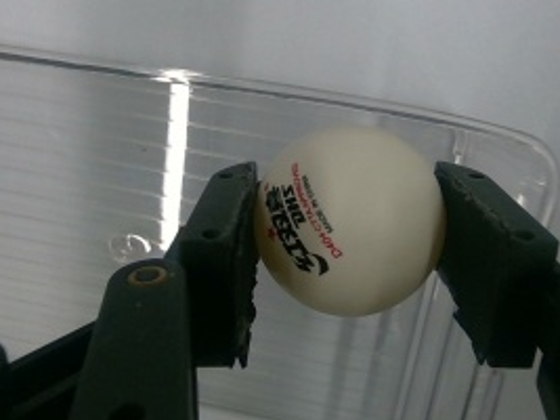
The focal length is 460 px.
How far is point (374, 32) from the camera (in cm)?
17.0
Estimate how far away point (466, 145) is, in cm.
17.7
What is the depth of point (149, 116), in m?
0.19
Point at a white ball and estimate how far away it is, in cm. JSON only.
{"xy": [351, 208], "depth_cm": 7.5}
